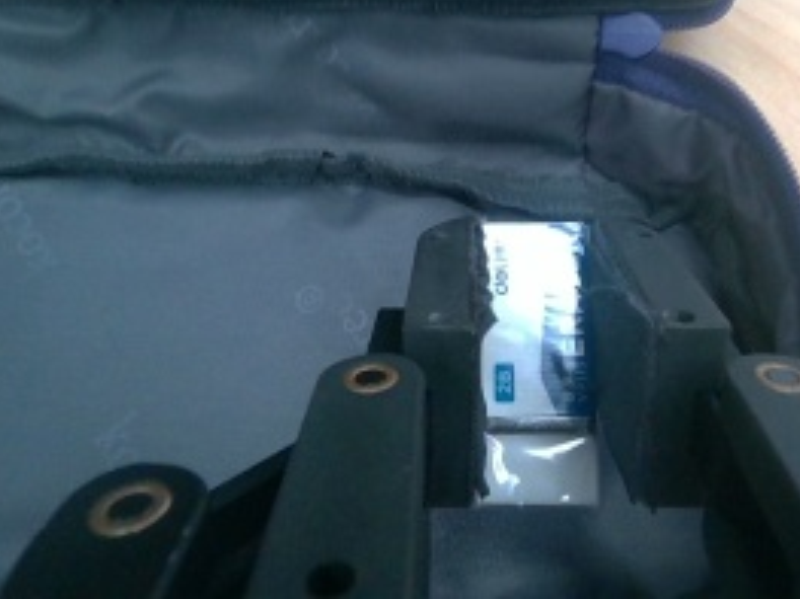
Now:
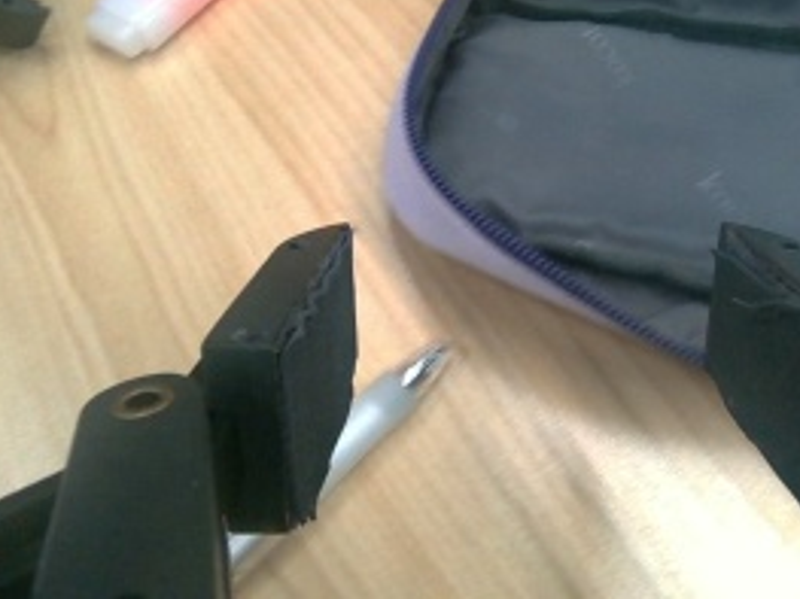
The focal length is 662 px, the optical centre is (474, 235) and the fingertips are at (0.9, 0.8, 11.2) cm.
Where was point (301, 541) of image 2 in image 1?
out of view
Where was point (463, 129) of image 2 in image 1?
out of view
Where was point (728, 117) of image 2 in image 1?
[175, 313]
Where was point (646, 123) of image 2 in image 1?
[46, 343]
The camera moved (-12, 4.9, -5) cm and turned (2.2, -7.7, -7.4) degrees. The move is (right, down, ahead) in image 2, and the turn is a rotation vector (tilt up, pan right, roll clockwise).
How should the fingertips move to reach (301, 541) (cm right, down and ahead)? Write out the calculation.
Same point in image 1: out of view, so can't triangulate
Estimated depth ≈ 14.8 cm
Right of the camera = (x - centre x) × depth / focal length = (301 - 474) × 14.8 / 662 = -3.9 cm
Down from the camera = (y - centre y) × depth / focal length = (541 - 235) × 14.8 / 662 = 6.8 cm
From the fingertips = (right, down, depth) - fingertips = (-3.9, 6.8, 14.8) - (0.9, 0.8, 11.2) = (-4.8, 6.0, 3.6) cm
Is that point where the fingertips would close? no
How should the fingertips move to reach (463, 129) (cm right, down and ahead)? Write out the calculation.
Same point in image 1: out of view, so can't triangulate
Estimated depth ≈ 18.6 cm
Right of the camera = (x - centre x) × depth / focal length = (463 - 474) × 18.6 / 662 = -0.3 cm
Down from the camera = (y - centre y) × depth / focal length = (129 - 235) × 18.6 / 662 = -3.0 cm
From the fingertips = (right, down, depth) - fingertips = (-0.3, -3.0, 18.6) - (0.9, 0.8, 11.2) = (-1.2, -3.8, 7.4) cm
Is that point where the fingertips would close? no
